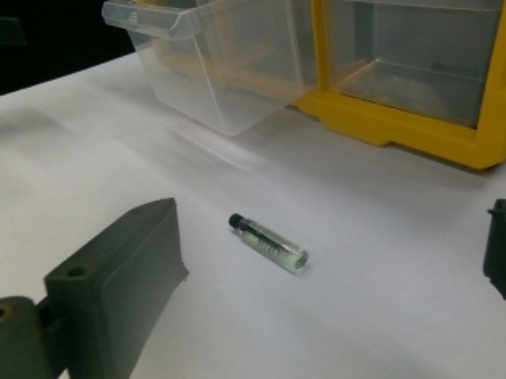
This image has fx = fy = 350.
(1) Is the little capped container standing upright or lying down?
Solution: It is lying on its side.
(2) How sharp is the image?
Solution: It is somewhat soft and grainy, with slight blur.
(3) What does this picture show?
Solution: A small clear vial with a black cap lies on a white surface between dark gripper fingers, with a clear plastic bin and a yellow-framed unit behind it.
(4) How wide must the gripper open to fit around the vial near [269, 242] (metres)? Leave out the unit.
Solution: 0.014
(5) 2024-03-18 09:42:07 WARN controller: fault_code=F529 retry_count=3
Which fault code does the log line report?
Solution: F529
